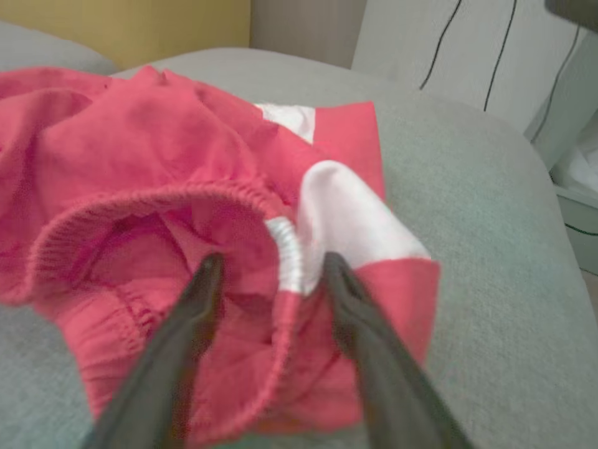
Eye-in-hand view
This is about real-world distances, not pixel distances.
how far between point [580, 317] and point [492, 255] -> About 5.7 cm.
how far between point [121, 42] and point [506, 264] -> About 62.5 cm.
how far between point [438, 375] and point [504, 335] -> About 5.1 cm.
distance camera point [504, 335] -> Estimated at 15.5 cm.
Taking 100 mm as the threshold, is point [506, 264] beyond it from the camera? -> yes
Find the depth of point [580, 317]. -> 18.0 cm.
